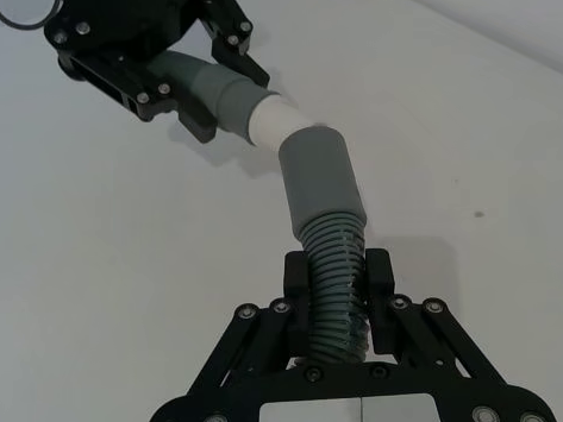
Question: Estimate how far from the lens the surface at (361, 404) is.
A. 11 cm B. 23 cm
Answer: A. 11 cm

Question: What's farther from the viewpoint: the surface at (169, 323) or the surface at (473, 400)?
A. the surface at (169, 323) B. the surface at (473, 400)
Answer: A. the surface at (169, 323)

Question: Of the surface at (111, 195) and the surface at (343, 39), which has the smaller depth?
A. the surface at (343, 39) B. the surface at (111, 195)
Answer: B. the surface at (111, 195)

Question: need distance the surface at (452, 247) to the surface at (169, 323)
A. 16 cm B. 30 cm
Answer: A. 16 cm

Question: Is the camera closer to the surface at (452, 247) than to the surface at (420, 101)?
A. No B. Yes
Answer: B. Yes

